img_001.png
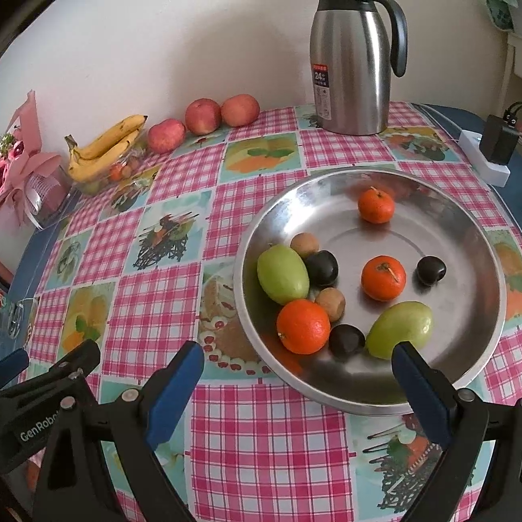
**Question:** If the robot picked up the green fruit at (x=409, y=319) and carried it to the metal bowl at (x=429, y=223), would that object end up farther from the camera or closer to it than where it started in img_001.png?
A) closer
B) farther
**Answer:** B

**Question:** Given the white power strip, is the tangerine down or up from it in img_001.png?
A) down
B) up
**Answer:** A

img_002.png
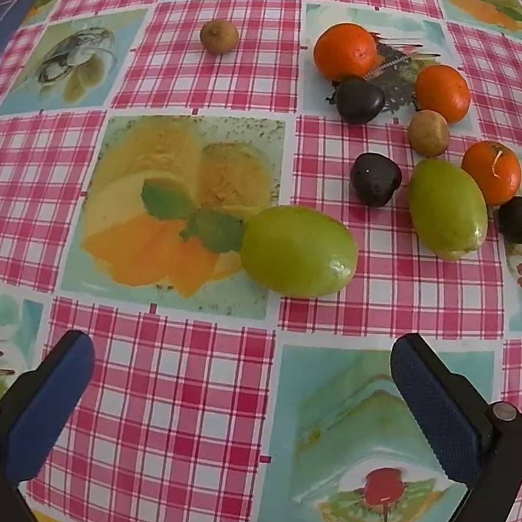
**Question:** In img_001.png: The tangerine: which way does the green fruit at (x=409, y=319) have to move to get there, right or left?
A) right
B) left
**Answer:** B

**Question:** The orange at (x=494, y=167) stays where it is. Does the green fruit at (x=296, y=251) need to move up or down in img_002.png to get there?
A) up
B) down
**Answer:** A

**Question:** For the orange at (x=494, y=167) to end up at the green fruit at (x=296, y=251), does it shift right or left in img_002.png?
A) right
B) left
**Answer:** B

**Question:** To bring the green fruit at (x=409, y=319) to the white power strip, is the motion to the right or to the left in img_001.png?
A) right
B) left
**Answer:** A

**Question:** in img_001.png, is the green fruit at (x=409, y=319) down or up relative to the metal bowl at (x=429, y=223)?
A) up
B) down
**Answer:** B

